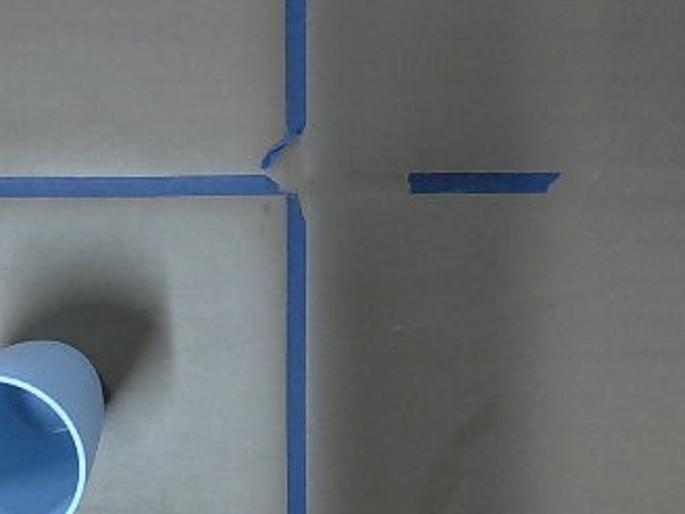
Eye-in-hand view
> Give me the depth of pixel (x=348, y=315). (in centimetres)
49.2
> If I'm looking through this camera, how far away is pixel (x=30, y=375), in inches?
15.7
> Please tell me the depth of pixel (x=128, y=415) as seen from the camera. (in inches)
19.5
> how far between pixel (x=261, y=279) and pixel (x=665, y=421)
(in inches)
8.8
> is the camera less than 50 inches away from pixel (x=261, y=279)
yes
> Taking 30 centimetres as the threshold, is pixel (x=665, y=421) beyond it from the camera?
yes
